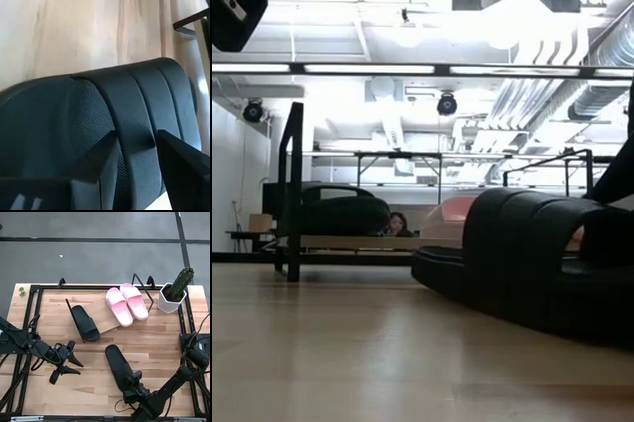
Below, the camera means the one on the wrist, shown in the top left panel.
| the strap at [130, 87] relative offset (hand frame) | left 0.006 m, up 0.027 m and forward 0.009 m |
